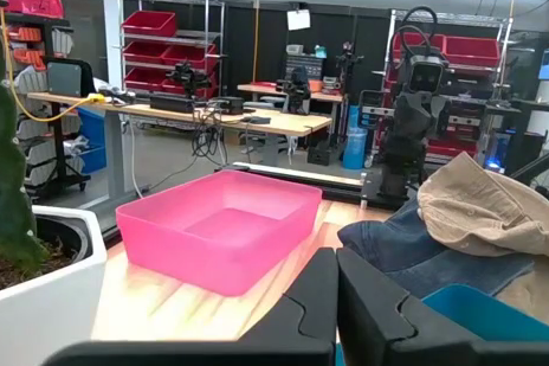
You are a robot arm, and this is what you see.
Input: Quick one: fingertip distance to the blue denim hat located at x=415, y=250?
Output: 0.37 meters
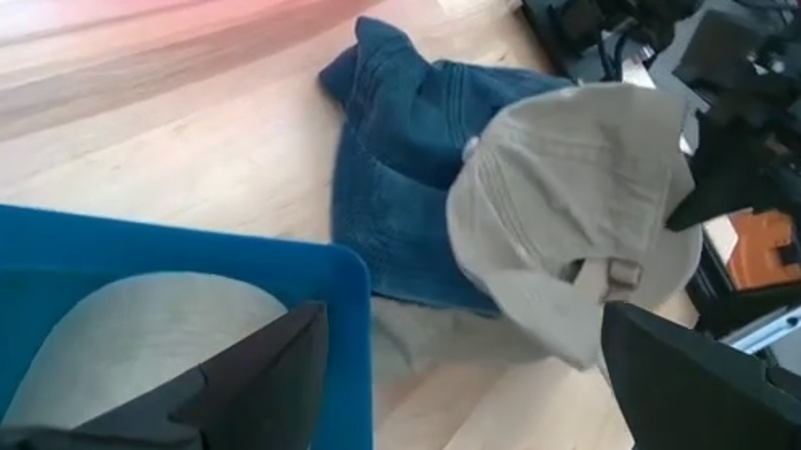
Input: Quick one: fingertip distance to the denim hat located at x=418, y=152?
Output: 0.24 meters
